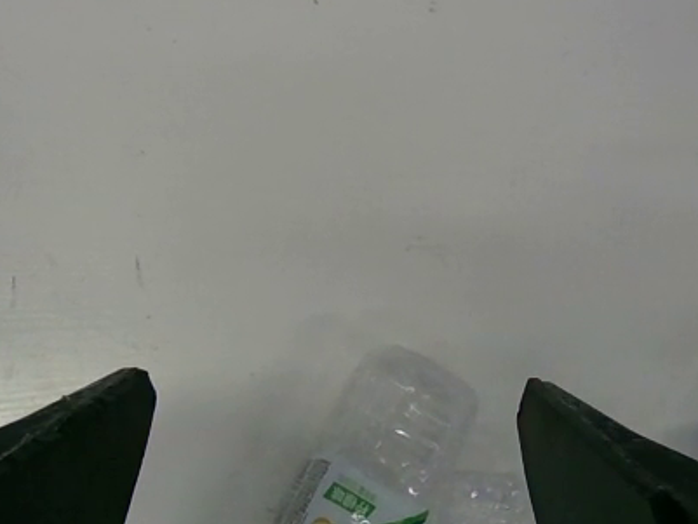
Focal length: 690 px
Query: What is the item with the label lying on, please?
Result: A pale, flat surface
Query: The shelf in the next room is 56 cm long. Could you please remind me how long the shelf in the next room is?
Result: The shelf in the next room is 56 cm long.
Query: Please report the distance between the lens and the labelled bottle at <359, 517>.
Result: 0.32 m
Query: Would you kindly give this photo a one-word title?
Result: Bottle
Query: Work out how far the labelled bottle at <359, 517> is from pixel <58, 2>.
Result: 0.33 m
Query: Depth of pixel <42, 51> from the viewer?
Result: 0.39 m
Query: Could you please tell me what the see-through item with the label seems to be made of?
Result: Clear plastic
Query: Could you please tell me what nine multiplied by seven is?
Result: Sixty-three
